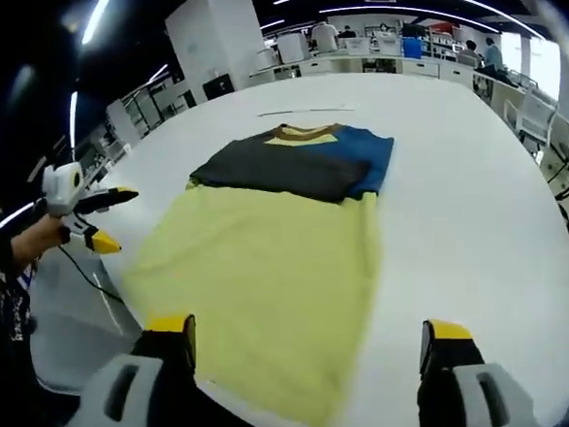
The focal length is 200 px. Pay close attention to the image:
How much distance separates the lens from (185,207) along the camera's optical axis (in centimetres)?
32.5

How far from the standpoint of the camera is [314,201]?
0.798 feet

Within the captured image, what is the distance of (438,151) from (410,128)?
0.300 ft

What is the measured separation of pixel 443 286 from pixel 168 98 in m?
6.69

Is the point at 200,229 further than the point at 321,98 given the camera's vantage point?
No

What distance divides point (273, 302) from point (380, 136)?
31.5cm

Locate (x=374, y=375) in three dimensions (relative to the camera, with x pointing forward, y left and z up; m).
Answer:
(0.103, -0.063, -0.117)

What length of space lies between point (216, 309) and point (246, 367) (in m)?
0.07

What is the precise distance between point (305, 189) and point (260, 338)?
7.02 inches

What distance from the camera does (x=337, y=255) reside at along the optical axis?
184 mm

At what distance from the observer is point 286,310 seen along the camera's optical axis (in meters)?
0.16

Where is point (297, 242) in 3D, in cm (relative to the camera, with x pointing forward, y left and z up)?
(20.9, -1.3, -3.0)

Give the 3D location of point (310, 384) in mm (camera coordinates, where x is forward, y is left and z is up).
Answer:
(111, -16, -126)

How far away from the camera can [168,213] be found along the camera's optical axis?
33.5cm

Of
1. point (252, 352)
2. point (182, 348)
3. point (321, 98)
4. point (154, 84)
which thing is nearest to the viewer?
point (182, 348)

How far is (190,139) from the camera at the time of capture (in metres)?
0.65

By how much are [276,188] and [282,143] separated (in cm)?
13.5

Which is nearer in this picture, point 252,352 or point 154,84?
point 252,352

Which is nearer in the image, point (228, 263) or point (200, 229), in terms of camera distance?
point (228, 263)

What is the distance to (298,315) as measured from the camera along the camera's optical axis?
15.5 cm

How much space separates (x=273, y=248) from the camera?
21.1cm

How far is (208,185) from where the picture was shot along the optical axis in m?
0.34

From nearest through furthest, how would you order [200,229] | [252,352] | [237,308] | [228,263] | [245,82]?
[252,352]
[237,308]
[228,263]
[200,229]
[245,82]
